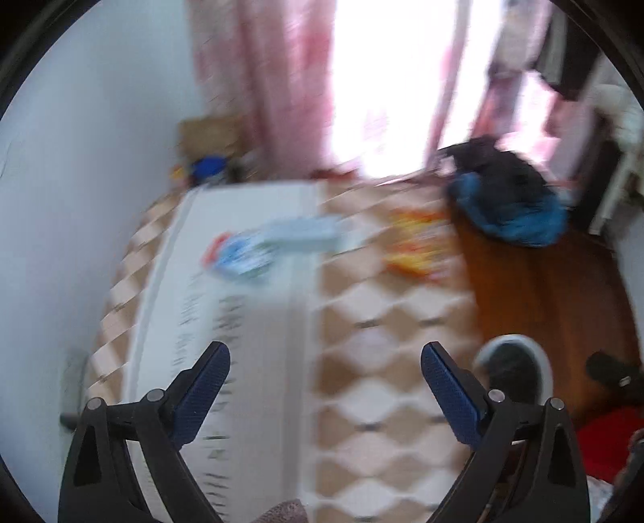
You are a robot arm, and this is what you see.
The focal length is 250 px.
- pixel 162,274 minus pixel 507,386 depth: -16 centimetres
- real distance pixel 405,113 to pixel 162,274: 88 centimetres
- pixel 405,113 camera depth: 72 centimetres
